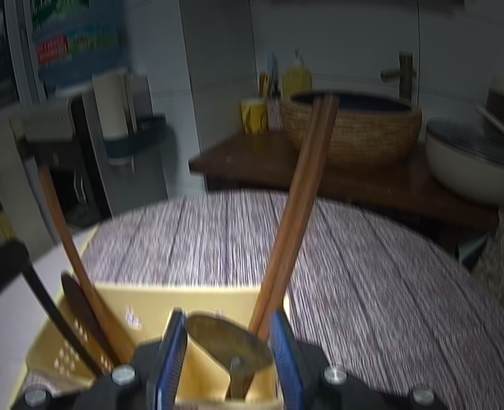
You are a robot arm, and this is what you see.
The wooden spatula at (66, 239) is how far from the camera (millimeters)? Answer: ~154 millimetres
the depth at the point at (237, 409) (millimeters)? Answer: ~103 millimetres
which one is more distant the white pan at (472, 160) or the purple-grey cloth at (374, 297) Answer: the white pan
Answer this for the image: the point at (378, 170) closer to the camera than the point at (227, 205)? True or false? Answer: false
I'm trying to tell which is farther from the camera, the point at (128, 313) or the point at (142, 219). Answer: the point at (142, 219)
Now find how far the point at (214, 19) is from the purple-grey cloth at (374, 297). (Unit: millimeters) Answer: ~839 millimetres
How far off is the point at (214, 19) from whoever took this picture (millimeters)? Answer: ~776 millimetres
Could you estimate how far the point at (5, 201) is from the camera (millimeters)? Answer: ~708 millimetres
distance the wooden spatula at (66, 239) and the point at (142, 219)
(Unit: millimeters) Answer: ~382 millimetres
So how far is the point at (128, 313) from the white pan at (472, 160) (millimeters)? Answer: ~606 millimetres
